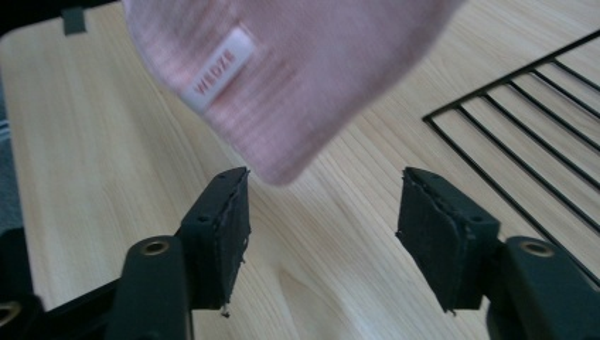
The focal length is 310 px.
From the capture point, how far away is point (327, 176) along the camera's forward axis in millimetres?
223

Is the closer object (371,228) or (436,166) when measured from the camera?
(371,228)

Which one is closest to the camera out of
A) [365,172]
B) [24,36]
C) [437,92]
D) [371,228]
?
[371,228]

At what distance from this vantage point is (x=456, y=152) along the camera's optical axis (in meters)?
0.234

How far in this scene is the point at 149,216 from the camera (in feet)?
0.669

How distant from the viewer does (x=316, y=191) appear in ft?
0.708

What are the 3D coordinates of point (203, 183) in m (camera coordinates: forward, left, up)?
(0.219, 0.068, -0.010)

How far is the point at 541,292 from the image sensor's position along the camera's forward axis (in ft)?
0.168

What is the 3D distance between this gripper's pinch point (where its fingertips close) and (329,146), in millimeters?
128

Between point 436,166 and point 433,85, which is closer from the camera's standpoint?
point 436,166

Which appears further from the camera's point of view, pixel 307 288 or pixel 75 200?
pixel 75 200

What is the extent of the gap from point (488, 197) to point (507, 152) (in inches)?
1.78

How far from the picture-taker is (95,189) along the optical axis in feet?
0.701

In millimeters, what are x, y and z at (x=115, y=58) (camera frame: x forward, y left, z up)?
(289, 174, 105)

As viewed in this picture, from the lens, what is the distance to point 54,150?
230 millimetres

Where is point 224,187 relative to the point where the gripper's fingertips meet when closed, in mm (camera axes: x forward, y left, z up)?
(-25, 30, 1)

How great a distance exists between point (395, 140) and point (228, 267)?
193 mm

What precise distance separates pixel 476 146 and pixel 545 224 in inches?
2.74

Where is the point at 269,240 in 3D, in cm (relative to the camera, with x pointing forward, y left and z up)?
(19.6, 1.9, -4.5)

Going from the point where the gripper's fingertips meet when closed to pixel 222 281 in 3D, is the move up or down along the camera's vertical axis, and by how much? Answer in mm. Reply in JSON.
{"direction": "down", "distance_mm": 20}

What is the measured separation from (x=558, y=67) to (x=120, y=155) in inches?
15.37

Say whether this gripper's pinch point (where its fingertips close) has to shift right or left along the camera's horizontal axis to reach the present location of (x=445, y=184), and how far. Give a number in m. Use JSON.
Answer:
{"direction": "right", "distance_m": 0.032}

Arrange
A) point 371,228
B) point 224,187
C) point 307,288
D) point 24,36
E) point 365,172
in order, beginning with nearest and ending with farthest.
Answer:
point 224,187
point 307,288
point 371,228
point 365,172
point 24,36

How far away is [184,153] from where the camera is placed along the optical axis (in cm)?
23.2

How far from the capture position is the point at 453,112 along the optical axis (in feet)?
0.841

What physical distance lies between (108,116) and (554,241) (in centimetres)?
33.7
